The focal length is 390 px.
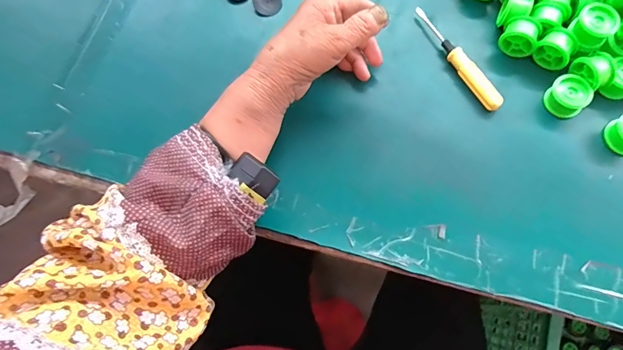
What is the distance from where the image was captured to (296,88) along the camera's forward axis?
1.041 ft

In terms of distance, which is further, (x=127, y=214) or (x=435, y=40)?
(x=435, y=40)

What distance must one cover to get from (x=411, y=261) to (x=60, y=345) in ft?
0.77

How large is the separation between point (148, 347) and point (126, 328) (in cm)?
1.8

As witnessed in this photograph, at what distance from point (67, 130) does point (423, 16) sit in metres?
0.39

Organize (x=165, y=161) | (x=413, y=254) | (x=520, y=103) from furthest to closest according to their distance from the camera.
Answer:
(x=520, y=103), (x=413, y=254), (x=165, y=161)

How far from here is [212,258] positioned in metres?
0.27

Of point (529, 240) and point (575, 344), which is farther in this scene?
point (575, 344)

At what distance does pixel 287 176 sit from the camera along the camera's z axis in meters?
0.34

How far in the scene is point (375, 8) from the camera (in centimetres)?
30.8

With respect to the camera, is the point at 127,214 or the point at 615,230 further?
the point at 615,230

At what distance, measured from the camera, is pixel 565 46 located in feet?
1.11

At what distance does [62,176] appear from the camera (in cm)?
35.0

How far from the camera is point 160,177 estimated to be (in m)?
0.28

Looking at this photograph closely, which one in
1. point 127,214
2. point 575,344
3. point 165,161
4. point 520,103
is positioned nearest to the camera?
point 127,214

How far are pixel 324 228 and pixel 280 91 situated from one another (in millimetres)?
117

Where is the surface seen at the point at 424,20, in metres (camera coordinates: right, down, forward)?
(0.114, -0.155, 0.382)

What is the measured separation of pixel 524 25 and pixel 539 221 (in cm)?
17.9

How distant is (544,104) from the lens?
1.157ft

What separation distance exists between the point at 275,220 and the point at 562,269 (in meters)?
0.24

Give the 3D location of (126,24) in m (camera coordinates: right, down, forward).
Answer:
(-0.175, -0.144, 0.387)

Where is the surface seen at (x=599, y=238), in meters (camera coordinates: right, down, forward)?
(0.244, 0.053, 0.313)

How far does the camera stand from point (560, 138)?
0.34m
